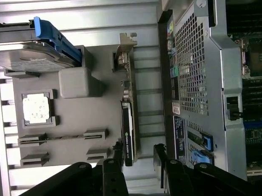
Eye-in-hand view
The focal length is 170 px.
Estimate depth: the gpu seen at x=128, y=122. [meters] ~0.224 meters
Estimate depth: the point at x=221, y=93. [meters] ~0.138 meters
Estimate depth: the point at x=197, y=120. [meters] ~0.192 meters
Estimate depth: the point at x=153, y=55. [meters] ~0.305 meters
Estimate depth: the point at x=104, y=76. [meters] ~0.300 meters
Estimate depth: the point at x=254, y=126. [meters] ~0.290 meters
